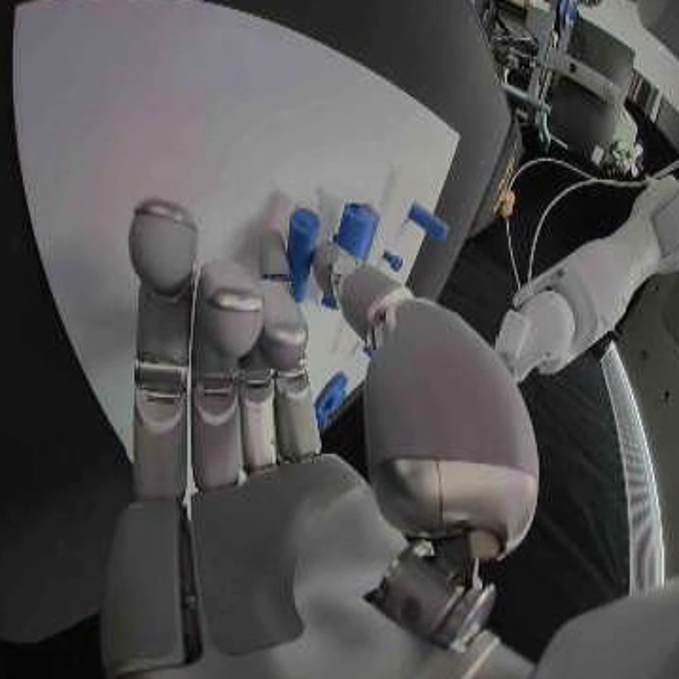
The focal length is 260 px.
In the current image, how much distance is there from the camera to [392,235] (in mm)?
254

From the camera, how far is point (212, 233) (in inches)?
4.38

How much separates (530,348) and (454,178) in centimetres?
22.8

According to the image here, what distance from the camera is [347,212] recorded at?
0.148 metres

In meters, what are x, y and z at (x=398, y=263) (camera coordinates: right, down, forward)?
(0.060, -0.061, 0.251)

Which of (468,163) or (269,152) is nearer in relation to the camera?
(269,152)

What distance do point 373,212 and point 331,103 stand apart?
64 millimetres

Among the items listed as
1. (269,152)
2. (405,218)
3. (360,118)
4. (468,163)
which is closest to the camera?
(269,152)

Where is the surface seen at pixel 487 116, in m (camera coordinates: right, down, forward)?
(0.255, -0.290, 0.321)

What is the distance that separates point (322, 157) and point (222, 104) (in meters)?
0.069

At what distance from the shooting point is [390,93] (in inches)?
5.74

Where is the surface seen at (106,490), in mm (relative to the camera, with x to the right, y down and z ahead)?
(-178, 101, 135)

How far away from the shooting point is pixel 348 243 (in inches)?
6.15

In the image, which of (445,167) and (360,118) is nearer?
(360,118)

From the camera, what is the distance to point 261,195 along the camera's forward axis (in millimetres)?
121

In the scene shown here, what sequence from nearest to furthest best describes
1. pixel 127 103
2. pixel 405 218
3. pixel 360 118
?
1. pixel 127 103
2. pixel 360 118
3. pixel 405 218

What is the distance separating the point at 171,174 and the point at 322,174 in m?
0.091

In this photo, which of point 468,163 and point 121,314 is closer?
point 121,314

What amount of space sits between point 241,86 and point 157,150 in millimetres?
42

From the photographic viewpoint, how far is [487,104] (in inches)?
11.71

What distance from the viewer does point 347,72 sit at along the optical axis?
0.113 m

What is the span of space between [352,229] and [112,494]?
247 mm

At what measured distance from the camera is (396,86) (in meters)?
0.147
